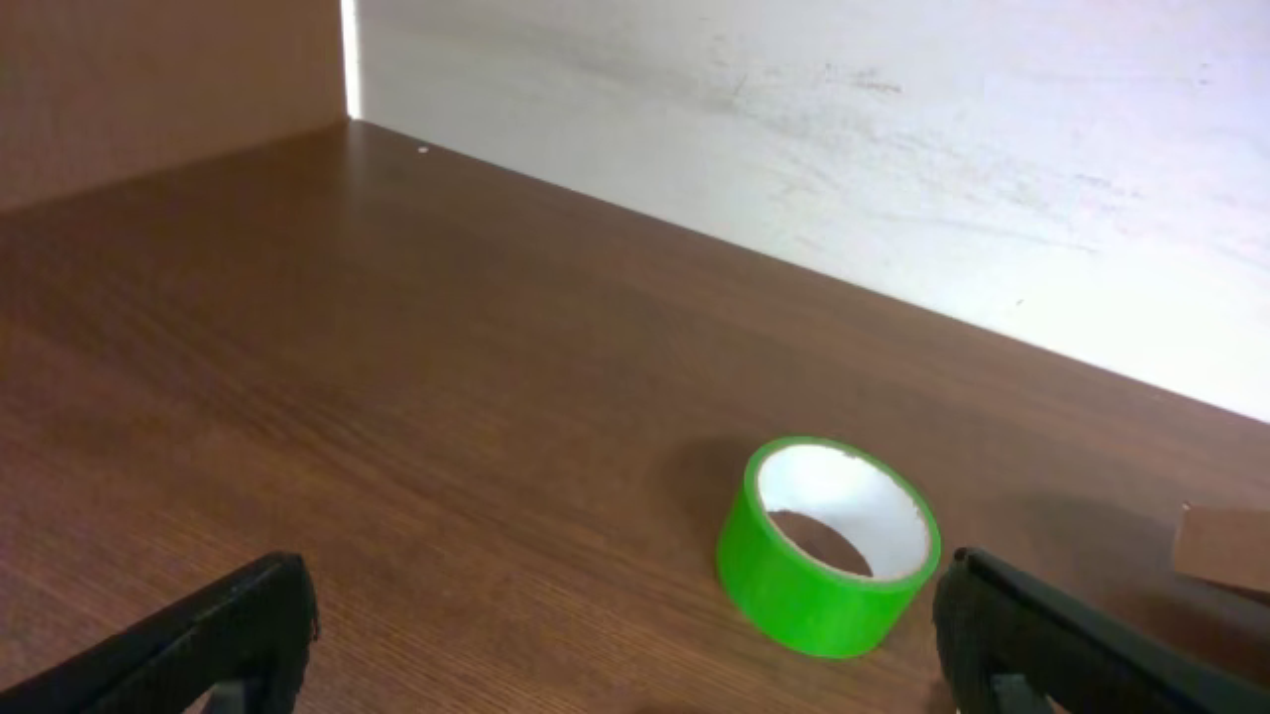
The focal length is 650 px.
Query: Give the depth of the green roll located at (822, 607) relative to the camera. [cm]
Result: about 26 centimetres
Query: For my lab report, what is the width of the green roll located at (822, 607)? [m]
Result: about 0.08 metres
